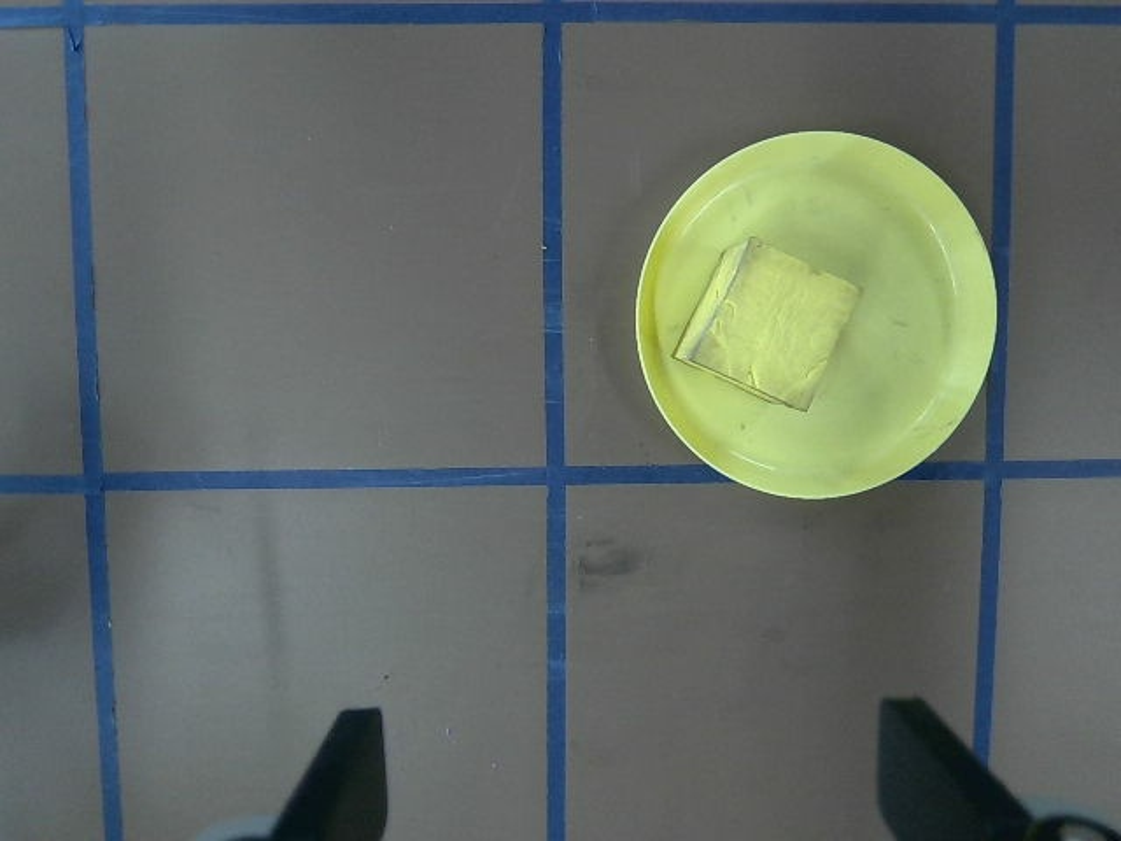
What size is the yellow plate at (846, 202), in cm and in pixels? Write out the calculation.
Physical span: about 18.5 cm
Edge pixels: (816, 132), (816, 496)
Apparent span = 496 - 132 = 364 px
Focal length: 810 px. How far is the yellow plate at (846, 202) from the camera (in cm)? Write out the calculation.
Depth = focal length * physical span / apparent span = 810 * 18.5 / 364 = 41.2 cm
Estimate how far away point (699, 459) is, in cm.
43.2
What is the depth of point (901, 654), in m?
0.446
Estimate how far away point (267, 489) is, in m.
0.429
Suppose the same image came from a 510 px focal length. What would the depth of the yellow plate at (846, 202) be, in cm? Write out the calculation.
Depth = focal length * physical span / apparent span = 510 * 18.5 / 364 = 25.9 cm
